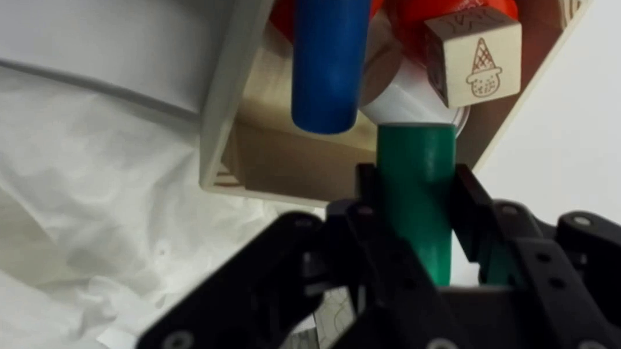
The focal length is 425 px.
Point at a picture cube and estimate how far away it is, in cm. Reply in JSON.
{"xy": [483, 62], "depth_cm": 16.7}
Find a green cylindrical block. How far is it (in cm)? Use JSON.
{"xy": [420, 161], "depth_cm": 15.8}
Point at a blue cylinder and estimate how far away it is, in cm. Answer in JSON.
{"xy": [331, 57], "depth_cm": 16.3}
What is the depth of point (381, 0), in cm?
20.3
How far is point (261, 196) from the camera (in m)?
0.192
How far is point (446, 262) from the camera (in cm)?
16.1
